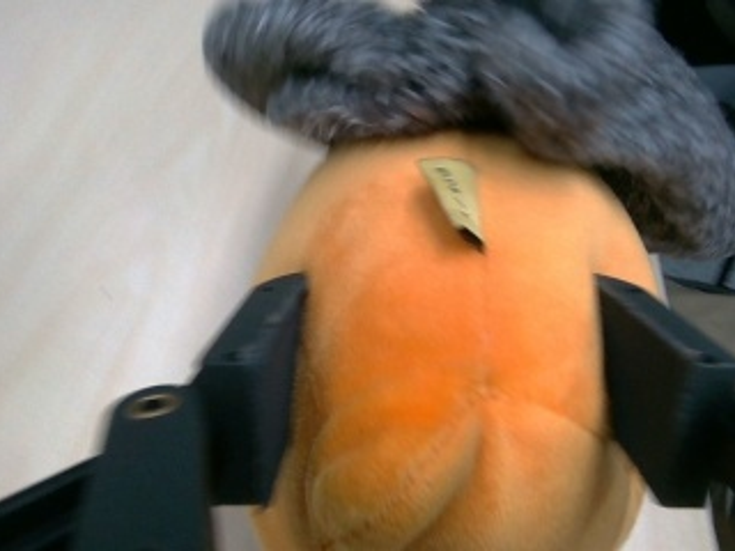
The small tag at (x=455, y=198) is at a depth of 88 mm.
The spot at pixel (x=49, y=455) is at a depth of 183 mm.
The orange plush toy at (x=453, y=345) is at a depth of 79 mm.
The spot at pixel (x=265, y=478) is at a depth of 77 mm.
